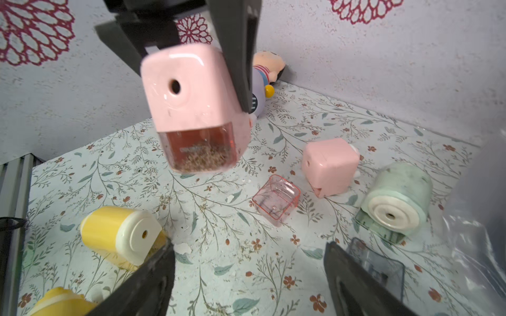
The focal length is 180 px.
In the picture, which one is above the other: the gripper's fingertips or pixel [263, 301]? In the picture, the gripper's fingertips are above pixel [263, 301].
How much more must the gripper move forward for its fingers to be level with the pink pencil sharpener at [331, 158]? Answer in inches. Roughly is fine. Estimated 6in.
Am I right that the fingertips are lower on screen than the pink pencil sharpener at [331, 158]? Yes.
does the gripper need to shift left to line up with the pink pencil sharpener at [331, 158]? No
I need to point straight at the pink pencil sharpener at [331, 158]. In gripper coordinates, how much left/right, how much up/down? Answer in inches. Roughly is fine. Shift 4in right and 1in down.
